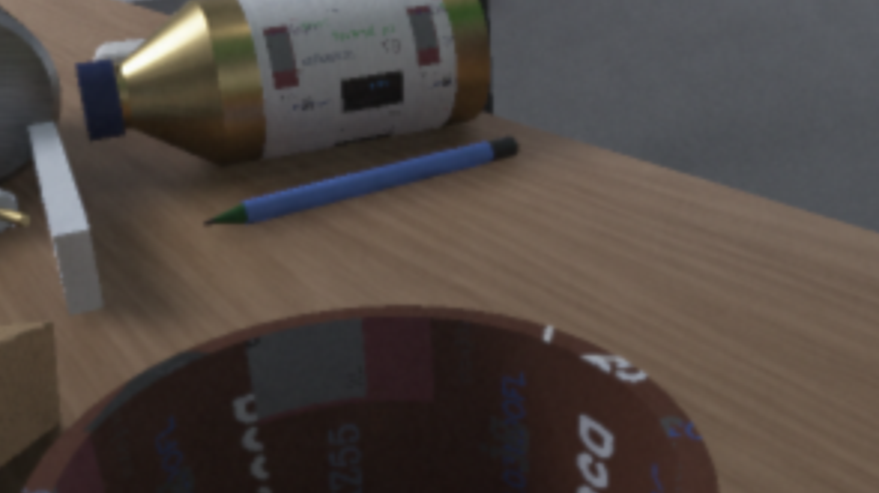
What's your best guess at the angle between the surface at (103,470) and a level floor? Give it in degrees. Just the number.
87
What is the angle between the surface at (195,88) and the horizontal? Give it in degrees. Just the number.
81
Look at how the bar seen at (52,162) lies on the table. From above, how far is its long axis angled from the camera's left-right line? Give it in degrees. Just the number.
65
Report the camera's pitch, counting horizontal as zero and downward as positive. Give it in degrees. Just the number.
24
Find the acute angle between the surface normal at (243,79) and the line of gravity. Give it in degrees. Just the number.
78
